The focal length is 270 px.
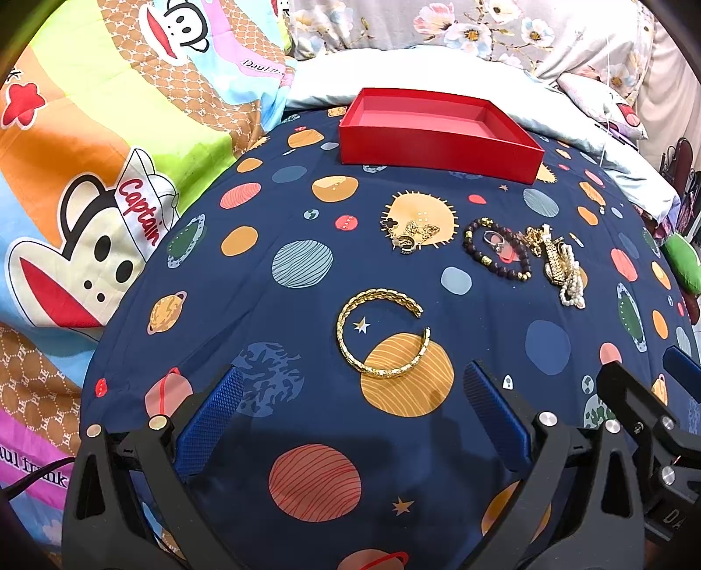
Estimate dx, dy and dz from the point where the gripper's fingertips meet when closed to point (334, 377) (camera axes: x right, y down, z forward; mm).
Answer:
(-9, 19, 20)

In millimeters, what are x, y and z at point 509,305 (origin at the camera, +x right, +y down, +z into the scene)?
(115, 15, 172)

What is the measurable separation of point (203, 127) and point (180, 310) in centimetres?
28.2

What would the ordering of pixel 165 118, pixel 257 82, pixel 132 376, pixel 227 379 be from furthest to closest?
1. pixel 257 82
2. pixel 165 118
3. pixel 132 376
4. pixel 227 379

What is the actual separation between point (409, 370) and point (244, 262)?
5.95 inches

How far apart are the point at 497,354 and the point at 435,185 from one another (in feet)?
0.617

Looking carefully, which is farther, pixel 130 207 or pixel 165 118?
pixel 165 118

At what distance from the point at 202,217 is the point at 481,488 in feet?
1.089

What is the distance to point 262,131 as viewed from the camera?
1.326ft

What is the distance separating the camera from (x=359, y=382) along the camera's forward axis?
148mm

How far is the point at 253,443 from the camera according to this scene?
0.126 m

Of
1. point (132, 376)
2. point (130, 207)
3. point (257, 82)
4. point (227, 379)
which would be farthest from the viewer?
point (257, 82)

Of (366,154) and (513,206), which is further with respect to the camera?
(366,154)

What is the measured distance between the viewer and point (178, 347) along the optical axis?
16.4cm

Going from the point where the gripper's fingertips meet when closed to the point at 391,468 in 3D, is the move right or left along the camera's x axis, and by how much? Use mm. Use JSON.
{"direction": "right", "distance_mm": 21}

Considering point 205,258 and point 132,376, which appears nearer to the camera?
point 132,376

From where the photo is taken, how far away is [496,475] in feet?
0.347

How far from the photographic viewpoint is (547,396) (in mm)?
129

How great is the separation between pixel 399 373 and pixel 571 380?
12.7 cm

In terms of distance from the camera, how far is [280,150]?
1.121ft

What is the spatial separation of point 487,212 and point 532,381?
0.546ft

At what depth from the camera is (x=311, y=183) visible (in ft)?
0.897

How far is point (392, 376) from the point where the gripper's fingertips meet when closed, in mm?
35

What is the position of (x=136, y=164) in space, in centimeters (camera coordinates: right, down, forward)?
(-22.9, -12.9, 19.7)

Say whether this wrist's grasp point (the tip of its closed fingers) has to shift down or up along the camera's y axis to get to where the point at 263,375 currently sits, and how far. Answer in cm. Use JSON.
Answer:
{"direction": "down", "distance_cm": 2.0}

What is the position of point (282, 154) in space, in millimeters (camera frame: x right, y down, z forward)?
(-94, -178, 331)

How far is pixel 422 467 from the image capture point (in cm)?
11.5
